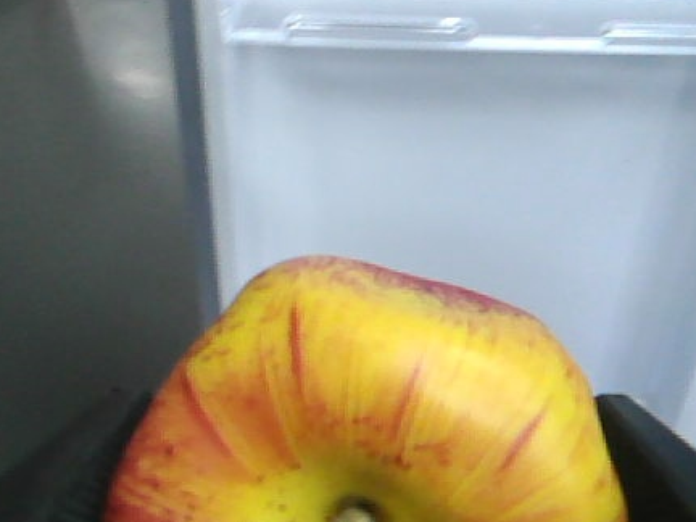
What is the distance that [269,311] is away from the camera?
98mm

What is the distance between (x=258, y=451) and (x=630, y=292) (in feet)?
1.61

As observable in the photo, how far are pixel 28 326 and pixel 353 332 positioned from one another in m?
1.60

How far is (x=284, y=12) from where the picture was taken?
1.220ft

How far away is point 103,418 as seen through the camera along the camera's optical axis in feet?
0.35

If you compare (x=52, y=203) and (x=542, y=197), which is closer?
(x=542, y=197)

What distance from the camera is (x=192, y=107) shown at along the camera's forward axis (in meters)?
0.43

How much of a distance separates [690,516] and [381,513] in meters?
0.03

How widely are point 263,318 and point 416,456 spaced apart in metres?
0.03

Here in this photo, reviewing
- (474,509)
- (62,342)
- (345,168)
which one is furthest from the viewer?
(62,342)

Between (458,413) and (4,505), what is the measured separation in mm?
49

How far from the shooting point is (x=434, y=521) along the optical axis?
0.299ft

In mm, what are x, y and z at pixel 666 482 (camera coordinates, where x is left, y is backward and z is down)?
(-36, -92, 25)

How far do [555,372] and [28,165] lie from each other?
6.943ft

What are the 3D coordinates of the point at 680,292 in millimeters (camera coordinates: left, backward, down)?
(-226, -539, 21)

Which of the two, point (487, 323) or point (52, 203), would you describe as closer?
point (487, 323)

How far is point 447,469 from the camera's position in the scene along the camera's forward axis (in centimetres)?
9.0

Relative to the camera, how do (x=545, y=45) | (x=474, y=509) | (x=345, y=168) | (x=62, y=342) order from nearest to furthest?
(x=474, y=509)
(x=545, y=45)
(x=345, y=168)
(x=62, y=342)

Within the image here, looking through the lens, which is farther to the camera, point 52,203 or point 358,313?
point 52,203

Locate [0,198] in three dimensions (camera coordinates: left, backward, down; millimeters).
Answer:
(806, -1905, -145)

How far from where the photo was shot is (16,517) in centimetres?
8.3

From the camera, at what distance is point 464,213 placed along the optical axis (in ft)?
1.66

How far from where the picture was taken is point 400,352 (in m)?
0.09
